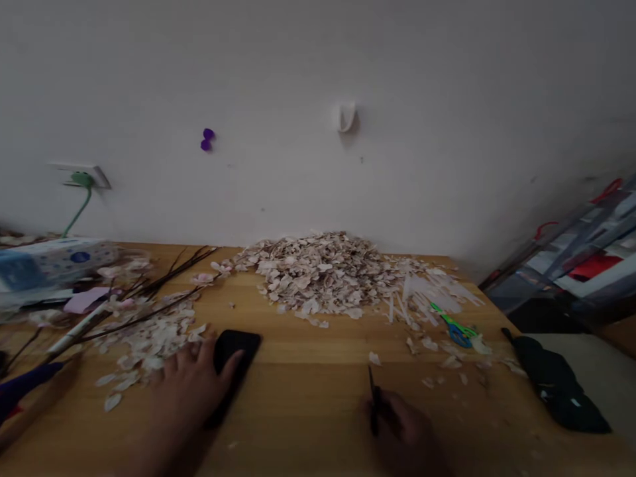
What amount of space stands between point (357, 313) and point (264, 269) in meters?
0.278

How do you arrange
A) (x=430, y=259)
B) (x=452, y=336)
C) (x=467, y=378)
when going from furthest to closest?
(x=430, y=259)
(x=452, y=336)
(x=467, y=378)

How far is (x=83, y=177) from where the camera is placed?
51.4cm

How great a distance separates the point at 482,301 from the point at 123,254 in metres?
0.999

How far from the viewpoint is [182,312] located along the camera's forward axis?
47.4 cm

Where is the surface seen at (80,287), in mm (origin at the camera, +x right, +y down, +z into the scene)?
(-578, 157, 516)

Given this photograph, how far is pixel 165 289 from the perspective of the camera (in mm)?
529

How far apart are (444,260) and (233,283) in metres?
0.690

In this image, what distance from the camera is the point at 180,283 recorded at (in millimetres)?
550

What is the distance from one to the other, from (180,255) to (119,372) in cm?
37.7

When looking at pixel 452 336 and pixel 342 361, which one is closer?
pixel 342 361

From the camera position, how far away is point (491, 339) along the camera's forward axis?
0.467m

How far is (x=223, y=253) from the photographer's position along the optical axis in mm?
677

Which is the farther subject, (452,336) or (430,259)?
(430,259)

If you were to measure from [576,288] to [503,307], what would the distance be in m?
0.891

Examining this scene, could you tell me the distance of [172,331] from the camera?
0.422 m

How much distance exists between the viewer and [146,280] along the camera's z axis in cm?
55.4

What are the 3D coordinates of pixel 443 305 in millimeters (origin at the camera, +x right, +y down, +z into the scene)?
(326, 229, 543)

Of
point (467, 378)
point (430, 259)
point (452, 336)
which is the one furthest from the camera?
point (430, 259)

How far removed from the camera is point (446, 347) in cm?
44.0

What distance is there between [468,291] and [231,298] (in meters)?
0.646

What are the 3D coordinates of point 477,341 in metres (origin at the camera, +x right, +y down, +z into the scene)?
(0.341, 0.290, 0.446)
